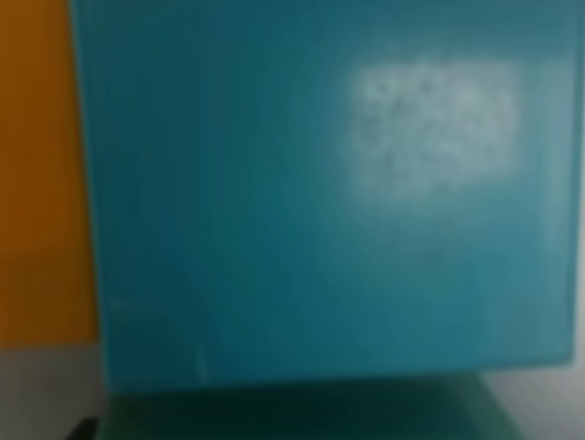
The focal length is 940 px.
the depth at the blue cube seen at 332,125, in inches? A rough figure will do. roughly 3 inches
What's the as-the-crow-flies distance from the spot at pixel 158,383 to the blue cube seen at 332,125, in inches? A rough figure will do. roughly 1 inch
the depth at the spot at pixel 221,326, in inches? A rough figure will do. roughly 3 inches
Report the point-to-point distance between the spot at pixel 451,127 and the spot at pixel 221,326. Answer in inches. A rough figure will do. roughly 1 inch
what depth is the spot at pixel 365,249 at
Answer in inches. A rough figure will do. roughly 3 inches
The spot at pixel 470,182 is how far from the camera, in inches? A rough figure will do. roughly 3 inches
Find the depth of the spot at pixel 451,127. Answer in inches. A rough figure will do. roughly 3 inches
